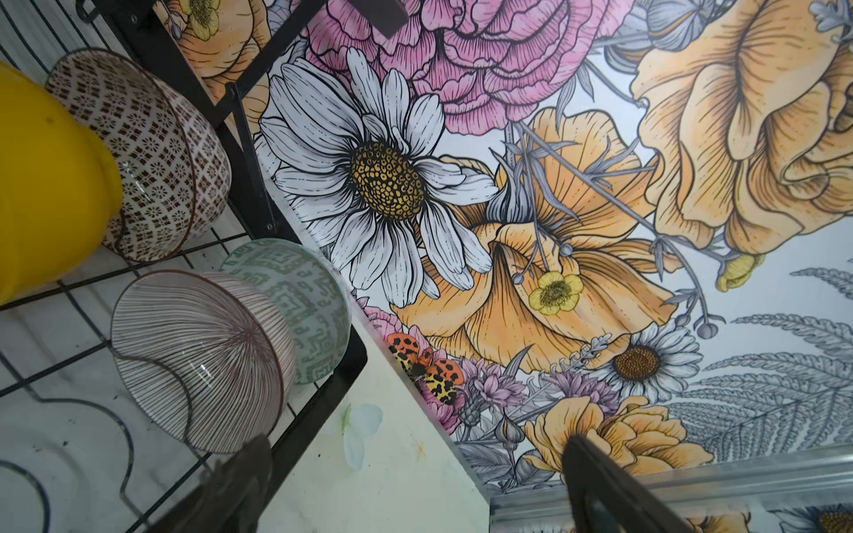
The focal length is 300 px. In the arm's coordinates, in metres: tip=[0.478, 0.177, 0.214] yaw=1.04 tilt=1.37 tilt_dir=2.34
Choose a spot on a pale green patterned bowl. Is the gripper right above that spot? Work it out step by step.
Pale green patterned bowl: pixel (277, 265)
Going straight down, the gripper lands at: (146, 522)
Error right in the picture ≈ -0.009 m (measured parallel to the ground, though from here the point appears right of the landing spot)
Error up in the picture ≈ 0.171 m
Picture right, in the arm's axes = (cos(yaw), sin(yaw)) = (cos(1.04), sin(1.04)) = (0.506, 0.862)
Picture up, in the arm's axes = (-sin(yaw), cos(yaw)) = (-0.862, 0.506)
Move = error right × picture right + error up × picture up = -0.009 × (0.506, 0.862) + 0.171 × (-0.862, 0.506) = (-0.152, 0.079) m
New position = tip + move = (0.478, 0.177) + (-0.152, 0.079) = (0.326, 0.256) m
Distance to move = √((-0.152)² + 0.079²) = 0.171 m
Lined up (within 0.02 m)? 0.171 ≥ 0.02, so no
